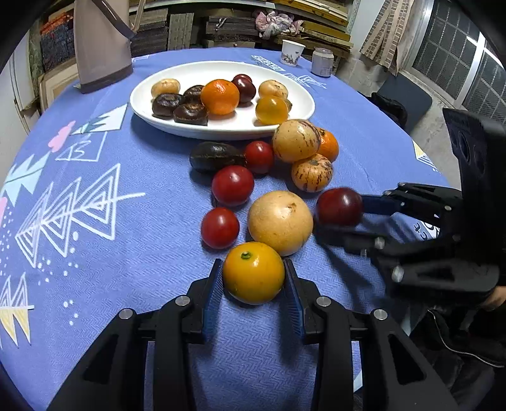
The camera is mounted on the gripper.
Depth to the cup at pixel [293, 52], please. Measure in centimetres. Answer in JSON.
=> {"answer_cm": 42.6}
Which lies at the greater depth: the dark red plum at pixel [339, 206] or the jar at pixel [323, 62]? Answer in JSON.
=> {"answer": "jar"}
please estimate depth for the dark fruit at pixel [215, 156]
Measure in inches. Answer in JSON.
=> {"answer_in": 5.5}
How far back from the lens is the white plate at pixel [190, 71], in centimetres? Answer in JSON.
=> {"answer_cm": 26.5}
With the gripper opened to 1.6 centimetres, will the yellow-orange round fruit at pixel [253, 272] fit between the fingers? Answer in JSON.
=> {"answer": false}
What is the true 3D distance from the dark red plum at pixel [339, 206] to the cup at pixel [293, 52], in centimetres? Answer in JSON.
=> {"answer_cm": 56.8}
